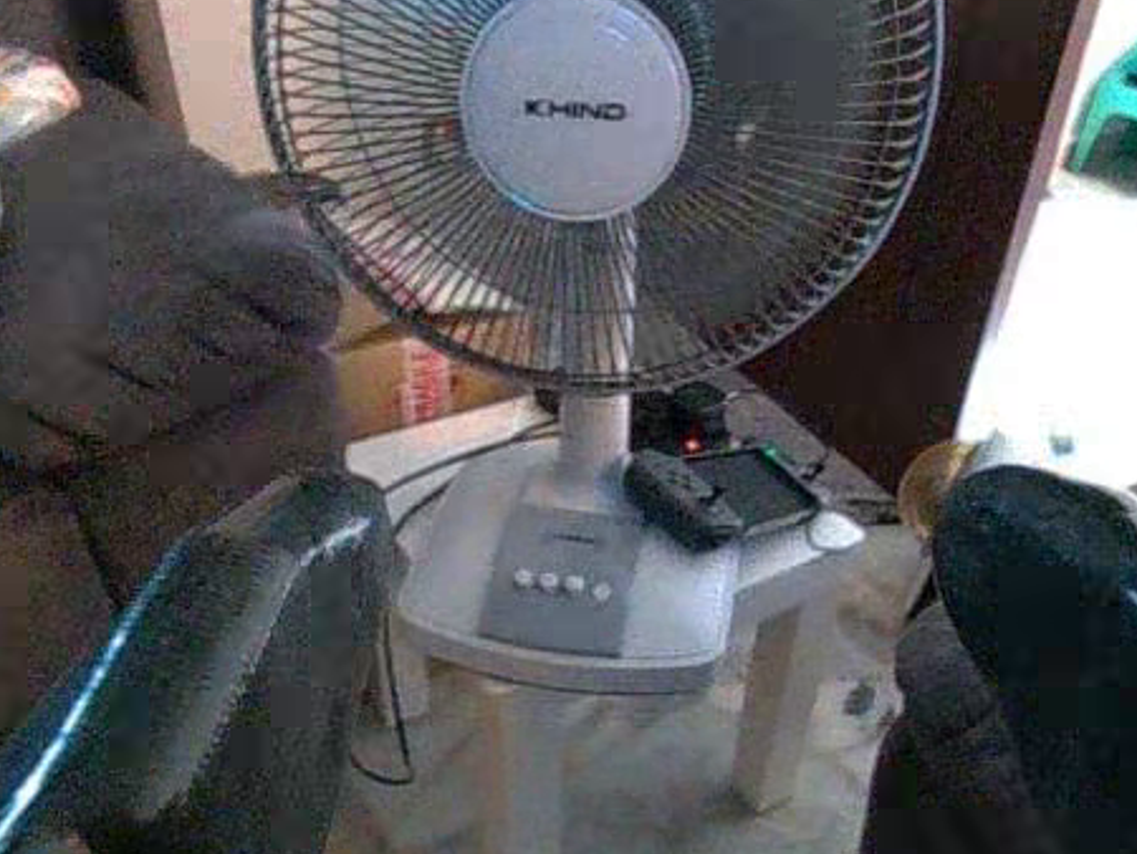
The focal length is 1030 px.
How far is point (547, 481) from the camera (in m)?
0.795
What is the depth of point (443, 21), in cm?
51.5
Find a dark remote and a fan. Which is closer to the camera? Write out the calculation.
Dark remote: pixel (670, 493), depth: about 74.9 cm
Fan: pixel (602, 89), depth: about 45.4 cm
Comparison: 45.4 < 74.9
Closer to the camera: fan
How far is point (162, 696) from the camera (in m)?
0.063
